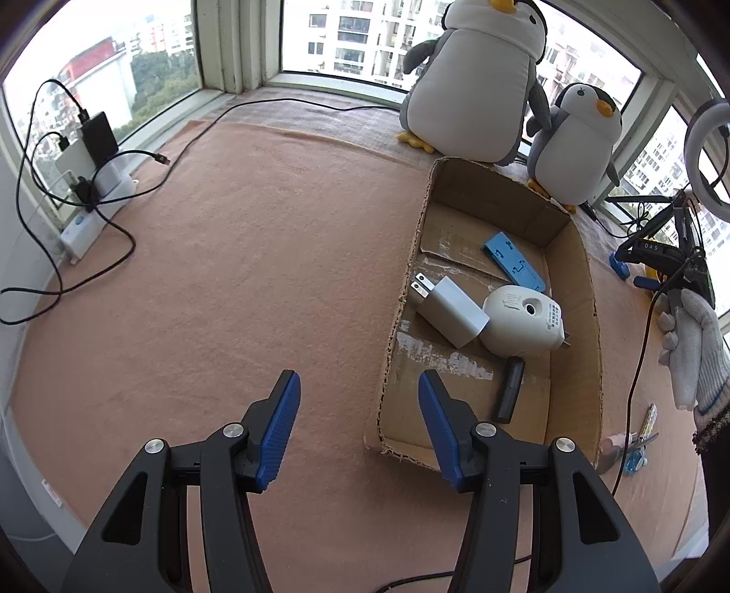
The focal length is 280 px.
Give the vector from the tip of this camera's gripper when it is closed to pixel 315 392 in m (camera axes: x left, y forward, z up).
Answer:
(0.031, 0.056, -0.026)

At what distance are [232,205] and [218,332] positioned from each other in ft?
0.448

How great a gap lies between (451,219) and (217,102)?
1.531ft

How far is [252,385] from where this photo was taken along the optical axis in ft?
0.598

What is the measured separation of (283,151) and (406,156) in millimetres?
159

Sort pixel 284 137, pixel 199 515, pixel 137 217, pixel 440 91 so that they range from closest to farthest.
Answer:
pixel 199 515 < pixel 137 217 < pixel 440 91 < pixel 284 137

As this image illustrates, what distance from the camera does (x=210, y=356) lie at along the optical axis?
0.186 metres

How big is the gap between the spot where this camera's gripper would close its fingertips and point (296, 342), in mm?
84

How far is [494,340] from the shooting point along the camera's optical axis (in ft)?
0.636

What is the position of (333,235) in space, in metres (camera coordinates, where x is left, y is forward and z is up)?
(0.024, 0.250, 0.063)

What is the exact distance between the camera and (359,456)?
0.170 metres

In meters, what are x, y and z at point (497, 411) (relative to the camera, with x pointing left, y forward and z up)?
(-0.103, 0.182, -0.081)

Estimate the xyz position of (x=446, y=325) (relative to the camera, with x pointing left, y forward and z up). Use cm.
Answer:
(-6.3, 19.7, -1.5)

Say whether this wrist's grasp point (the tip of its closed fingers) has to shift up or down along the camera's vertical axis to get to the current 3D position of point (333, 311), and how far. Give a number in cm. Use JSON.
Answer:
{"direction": "up", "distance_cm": 2.9}

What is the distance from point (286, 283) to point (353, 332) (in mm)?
67

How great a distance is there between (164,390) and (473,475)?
0.209 metres

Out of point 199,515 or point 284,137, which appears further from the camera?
point 284,137

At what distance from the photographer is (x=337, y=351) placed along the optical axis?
7.95 inches

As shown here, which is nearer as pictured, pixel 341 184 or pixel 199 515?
pixel 199 515

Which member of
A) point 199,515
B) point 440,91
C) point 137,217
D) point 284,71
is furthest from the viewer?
point 284,71

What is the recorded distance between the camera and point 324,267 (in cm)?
23.3

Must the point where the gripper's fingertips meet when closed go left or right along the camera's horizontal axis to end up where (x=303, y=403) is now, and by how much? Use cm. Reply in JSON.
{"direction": "left", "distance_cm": 3.8}

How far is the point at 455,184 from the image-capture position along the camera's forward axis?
260mm

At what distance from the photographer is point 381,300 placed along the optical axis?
0.739 feet

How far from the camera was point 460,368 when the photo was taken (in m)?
0.201

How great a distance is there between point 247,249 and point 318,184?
0.108 metres

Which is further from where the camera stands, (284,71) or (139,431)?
(284,71)
